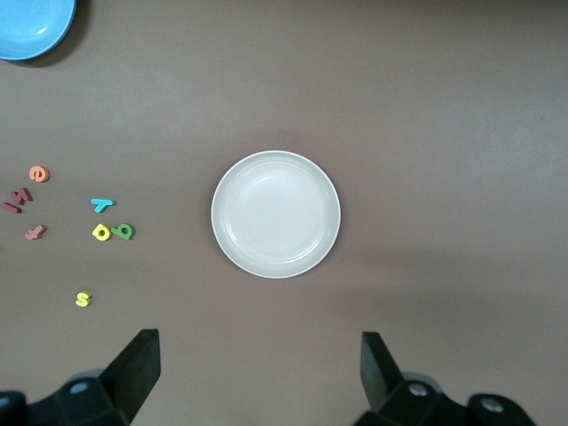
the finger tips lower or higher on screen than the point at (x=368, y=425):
higher
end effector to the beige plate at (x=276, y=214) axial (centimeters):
39
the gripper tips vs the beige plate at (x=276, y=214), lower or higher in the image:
lower
